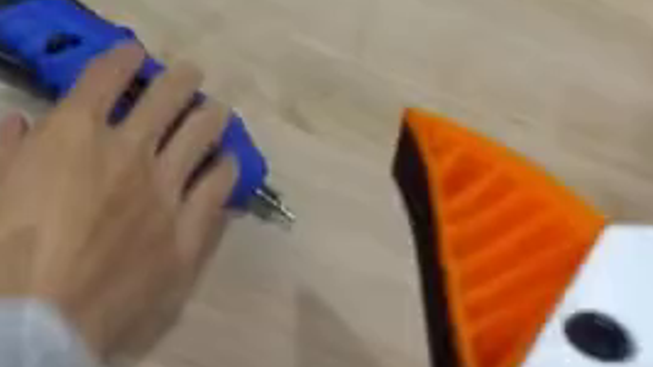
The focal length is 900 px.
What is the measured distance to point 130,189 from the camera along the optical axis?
1.124 feet

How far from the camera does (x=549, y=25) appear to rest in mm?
537

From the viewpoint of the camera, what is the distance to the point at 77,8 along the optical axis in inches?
15.32

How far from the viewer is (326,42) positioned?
48.7cm

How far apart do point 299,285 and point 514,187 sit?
1.076ft

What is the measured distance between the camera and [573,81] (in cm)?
54.3

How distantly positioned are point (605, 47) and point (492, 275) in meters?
0.438

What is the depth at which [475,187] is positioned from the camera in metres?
0.161

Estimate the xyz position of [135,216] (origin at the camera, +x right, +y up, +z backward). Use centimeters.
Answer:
(-7.4, -1.3, -34.3)

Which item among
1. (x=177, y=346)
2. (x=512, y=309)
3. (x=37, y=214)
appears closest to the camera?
(x=512, y=309)

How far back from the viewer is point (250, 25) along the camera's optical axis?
47.0 centimetres

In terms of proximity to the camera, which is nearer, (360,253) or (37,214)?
(37,214)

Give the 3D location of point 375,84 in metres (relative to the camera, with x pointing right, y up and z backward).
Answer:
(0.026, 0.054, -0.497)

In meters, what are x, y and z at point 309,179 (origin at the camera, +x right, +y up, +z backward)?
(-0.010, 0.002, -0.483)

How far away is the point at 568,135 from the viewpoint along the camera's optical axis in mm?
542

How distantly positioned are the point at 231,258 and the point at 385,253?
8.6 centimetres

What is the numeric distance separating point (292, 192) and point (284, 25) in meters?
0.089

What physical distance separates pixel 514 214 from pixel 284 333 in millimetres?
335

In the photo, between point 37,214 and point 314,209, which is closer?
point 37,214

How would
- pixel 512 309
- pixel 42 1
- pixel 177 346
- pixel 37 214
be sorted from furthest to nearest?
pixel 177 346, pixel 42 1, pixel 37 214, pixel 512 309

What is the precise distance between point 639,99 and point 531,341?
0.462 metres

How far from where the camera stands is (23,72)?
39.9 centimetres

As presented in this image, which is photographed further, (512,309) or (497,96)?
(497,96)
